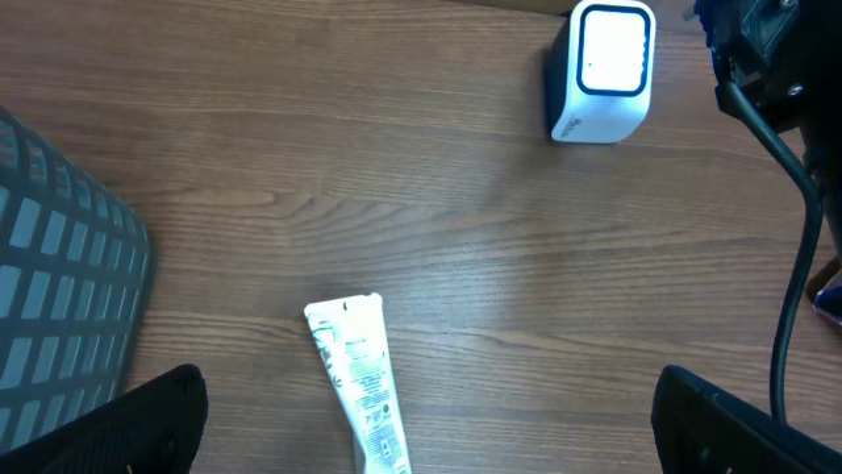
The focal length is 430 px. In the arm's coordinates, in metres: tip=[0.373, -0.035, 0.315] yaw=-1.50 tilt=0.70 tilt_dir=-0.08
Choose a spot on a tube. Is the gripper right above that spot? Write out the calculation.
Tube: pixel (344, 320)
Going straight down, the gripper lands at: (380, 353)
Offset right in the picture ≈ -0.033 m
Offset up in the picture ≈ 0.028 m
Picture right, in the arm's axes = (cos(yaw), sin(yaw)) = (cos(-1.50), sin(-1.50)) = (0.071, -0.997)
Picture up, in the arm's axes = (-sin(yaw), cos(yaw)) = (0.997, 0.071)
Move = offset right · picture right + offset up · picture up = -0.033 · (0.071, -0.997) + 0.028 · (0.997, 0.071) = (0.026, 0.035) m
Target = tip + move = (0.373, -0.035) + (0.026, 0.035) = (0.399, 0.000) m
Distance to move = √(0.026² + 0.035²) = 0.044 m
Lined up (within 0.02 m)? 0.044 ≥ 0.02, so no
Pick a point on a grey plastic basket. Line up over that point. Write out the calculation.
Grey plastic basket: pixel (76, 256)
Going straight down, the gripper lands at: (380, 353)
Offset right in the picture ≈ -0.196 m
Offset up in the picture ≈ 0.061 m
Picture right, in the arm's axes = (cos(yaw), sin(yaw)) = (cos(-1.50), sin(-1.50)) = (0.071, -0.997)
Picture up, in the arm's axes = (-sin(yaw), cos(yaw)) = (0.997, 0.071)
Move = offset right · picture right + offset up · picture up = -0.196 · (0.071, -0.997) + 0.061 · (0.997, 0.071) = (0.047, 0.200) m
Target = tip + move = (0.373, -0.035) + (0.047, 0.200) = (0.420, 0.165) m
Distance to move = √(0.047² + 0.200²) = 0.205 m
Lined up before moving (within 0.02 m)? 0.205 ≥ 0.02, so no
